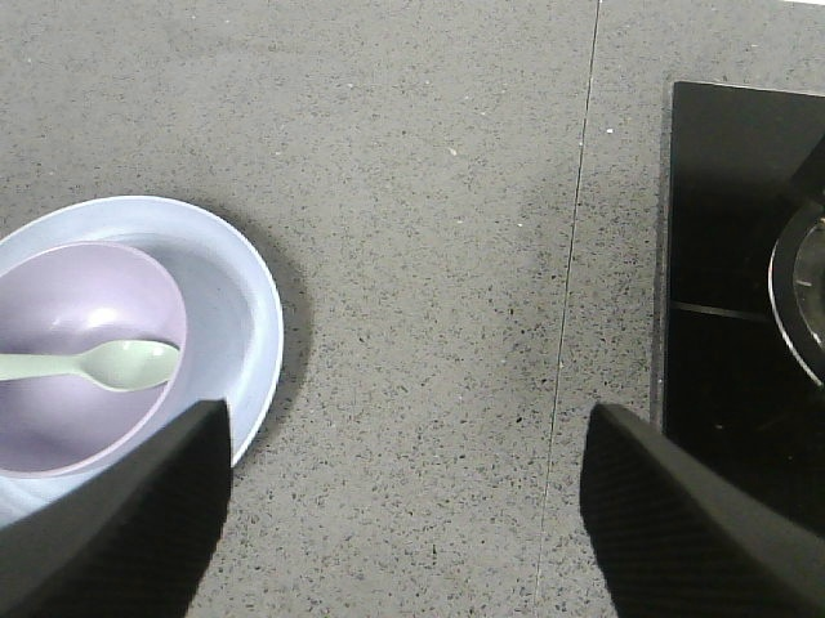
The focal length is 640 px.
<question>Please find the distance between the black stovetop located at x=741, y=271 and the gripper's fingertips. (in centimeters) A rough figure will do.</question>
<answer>36 centimetres</answer>
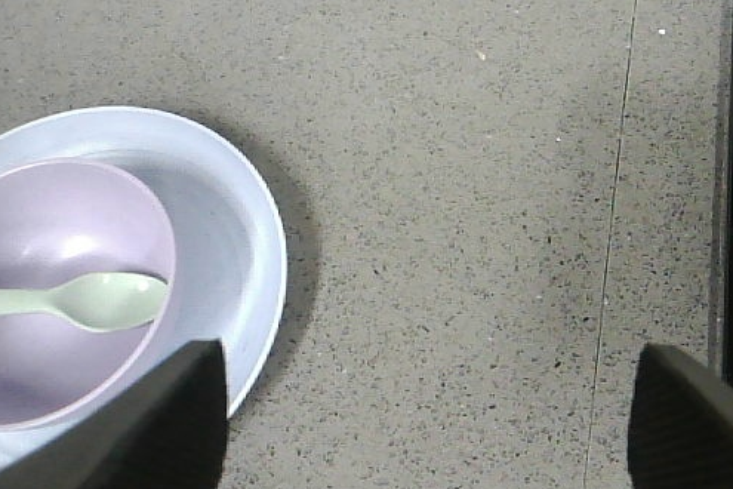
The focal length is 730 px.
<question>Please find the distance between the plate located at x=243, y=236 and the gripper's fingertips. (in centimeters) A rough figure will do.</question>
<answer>30 centimetres</answer>
